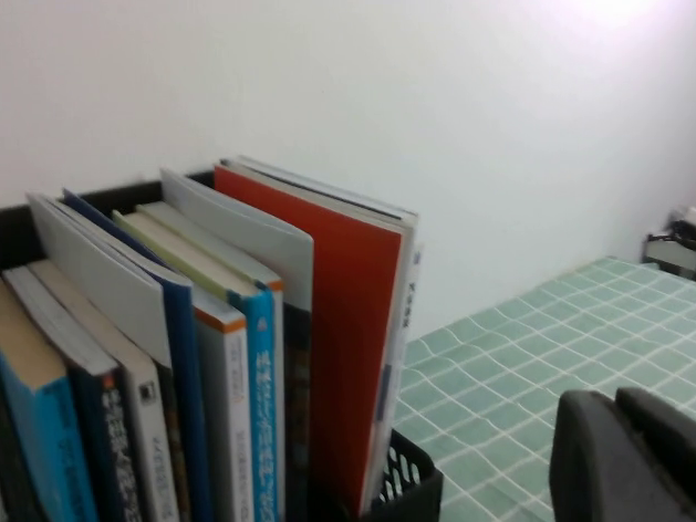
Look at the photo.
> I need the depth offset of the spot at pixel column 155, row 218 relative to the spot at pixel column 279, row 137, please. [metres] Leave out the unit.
-0.146
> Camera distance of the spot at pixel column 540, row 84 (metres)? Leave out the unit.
0.866
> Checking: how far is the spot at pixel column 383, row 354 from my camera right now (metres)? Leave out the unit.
0.449
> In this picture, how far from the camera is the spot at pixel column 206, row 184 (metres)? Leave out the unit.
0.577
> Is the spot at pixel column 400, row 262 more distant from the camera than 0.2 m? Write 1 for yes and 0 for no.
1
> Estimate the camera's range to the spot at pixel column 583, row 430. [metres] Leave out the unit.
0.097
